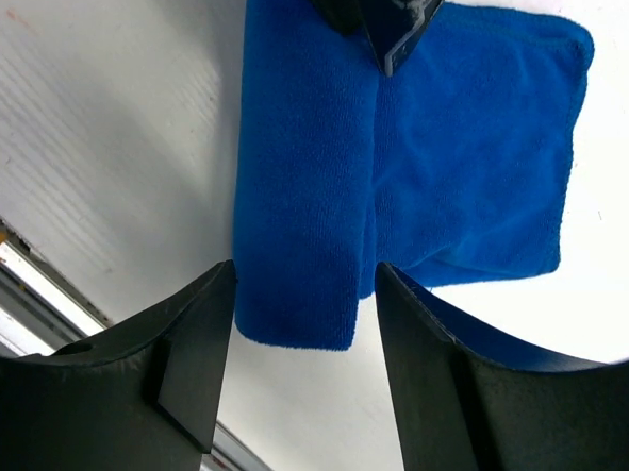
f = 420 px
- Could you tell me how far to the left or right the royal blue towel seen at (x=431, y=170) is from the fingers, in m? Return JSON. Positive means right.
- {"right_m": 0.062}
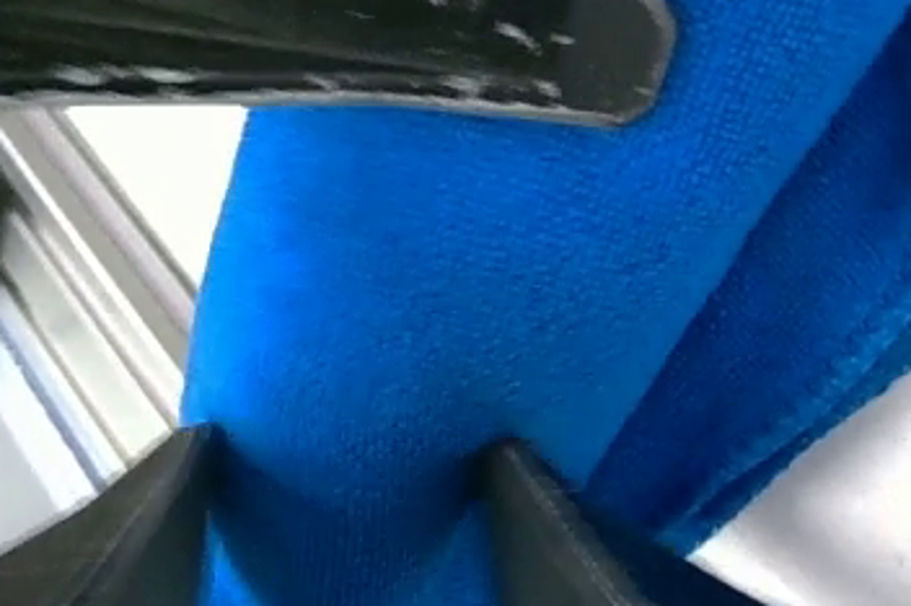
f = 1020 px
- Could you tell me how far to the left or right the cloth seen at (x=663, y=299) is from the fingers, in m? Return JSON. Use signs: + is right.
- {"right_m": 0.040}
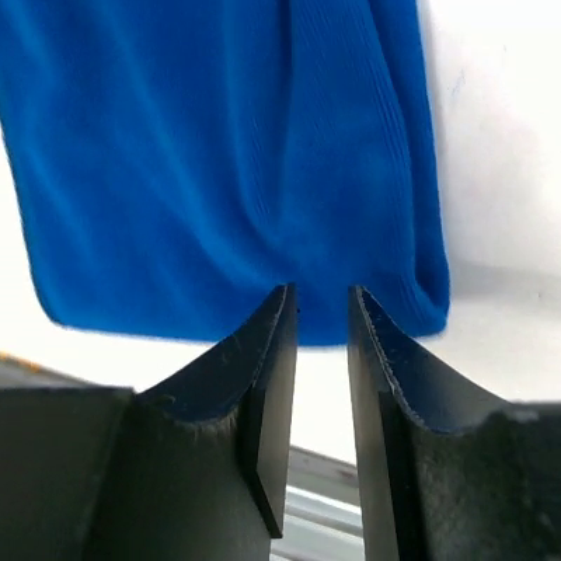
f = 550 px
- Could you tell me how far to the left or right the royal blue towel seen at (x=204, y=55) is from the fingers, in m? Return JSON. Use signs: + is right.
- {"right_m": -0.033}
